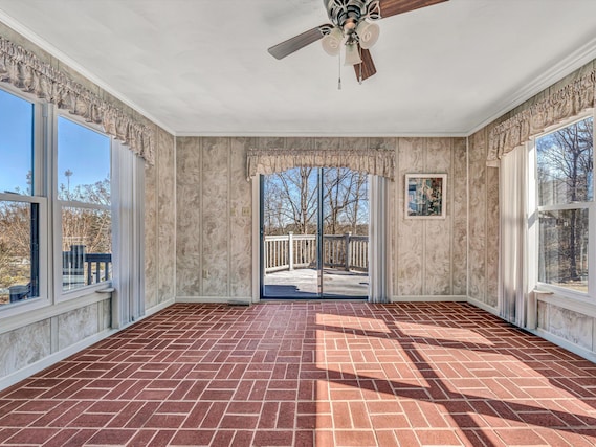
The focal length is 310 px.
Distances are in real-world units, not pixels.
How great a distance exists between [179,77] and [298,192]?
3.09 meters

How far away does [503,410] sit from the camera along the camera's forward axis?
2.01 m

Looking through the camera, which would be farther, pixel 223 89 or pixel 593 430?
pixel 223 89

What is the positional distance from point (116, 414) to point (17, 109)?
233 cm

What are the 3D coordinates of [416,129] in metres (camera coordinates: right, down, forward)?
(1.73, -1.38, 4.61)

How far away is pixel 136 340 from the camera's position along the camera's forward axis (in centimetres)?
319

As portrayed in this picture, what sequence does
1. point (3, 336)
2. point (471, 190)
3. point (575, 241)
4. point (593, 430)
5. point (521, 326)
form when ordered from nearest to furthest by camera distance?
1. point (593, 430)
2. point (3, 336)
3. point (575, 241)
4. point (521, 326)
5. point (471, 190)

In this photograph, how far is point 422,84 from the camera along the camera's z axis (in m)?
3.18

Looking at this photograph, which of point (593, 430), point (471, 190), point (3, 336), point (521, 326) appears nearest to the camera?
point (593, 430)

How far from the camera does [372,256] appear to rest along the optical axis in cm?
476

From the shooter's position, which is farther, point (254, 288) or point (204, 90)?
point (254, 288)

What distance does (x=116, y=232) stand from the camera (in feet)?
11.2

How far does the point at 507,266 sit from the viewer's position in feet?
12.3

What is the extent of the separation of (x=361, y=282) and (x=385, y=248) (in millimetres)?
1678

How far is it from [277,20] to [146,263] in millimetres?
3216

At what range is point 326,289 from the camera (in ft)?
18.8

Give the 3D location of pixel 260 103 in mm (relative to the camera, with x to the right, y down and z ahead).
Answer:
(-441, -1403, 3653)

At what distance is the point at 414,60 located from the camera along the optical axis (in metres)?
2.72

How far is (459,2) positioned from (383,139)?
284 cm

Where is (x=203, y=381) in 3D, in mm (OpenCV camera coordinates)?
(-719, 1204, 2382)

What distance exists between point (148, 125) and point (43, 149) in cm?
168

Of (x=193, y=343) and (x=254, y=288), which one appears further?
(x=254, y=288)

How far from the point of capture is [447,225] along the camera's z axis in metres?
4.85
